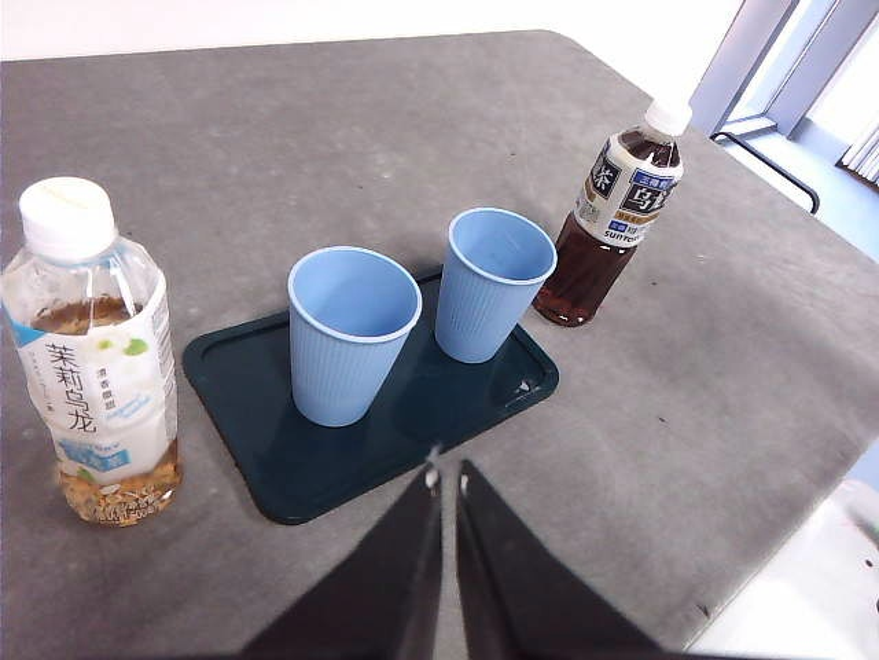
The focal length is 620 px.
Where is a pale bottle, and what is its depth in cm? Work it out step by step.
Position in the image: (96, 355)
Endpoints: (25, 371), (169, 328)
Span in the image = sqrt((169 - 25)^2 + (371 - 328)^2) = 150 px
True span: about 6.1 cm
Distance = focal length * true span / span in the image = 620 * 6.1 / 150 = 25.2 cm
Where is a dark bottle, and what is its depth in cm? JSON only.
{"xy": [614, 224], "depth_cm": 50.1}
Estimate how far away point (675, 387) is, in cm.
57.3
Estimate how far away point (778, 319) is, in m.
0.692
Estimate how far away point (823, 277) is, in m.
0.780
